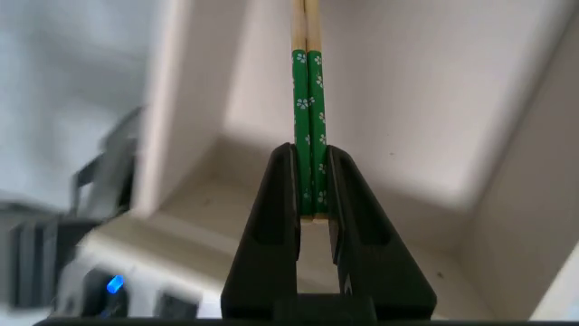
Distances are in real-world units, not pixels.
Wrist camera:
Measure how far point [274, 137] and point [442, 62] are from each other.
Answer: About 214 mm, straight-line.
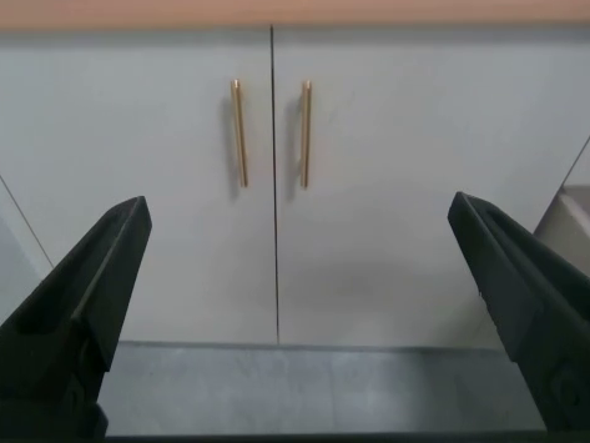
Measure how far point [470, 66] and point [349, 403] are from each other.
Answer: About 694 mm, straight-line.
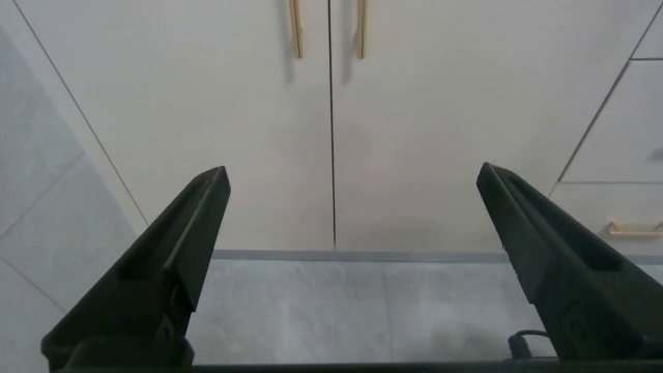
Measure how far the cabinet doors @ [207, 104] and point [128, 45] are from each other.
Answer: About 120 mm, straight-line.
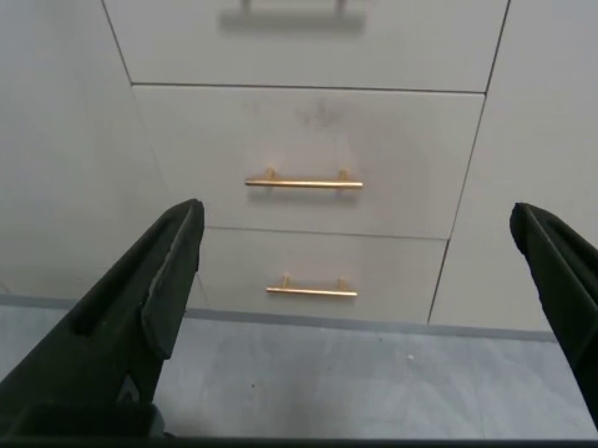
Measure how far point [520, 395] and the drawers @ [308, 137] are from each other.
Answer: About 560 mm, straight-line.
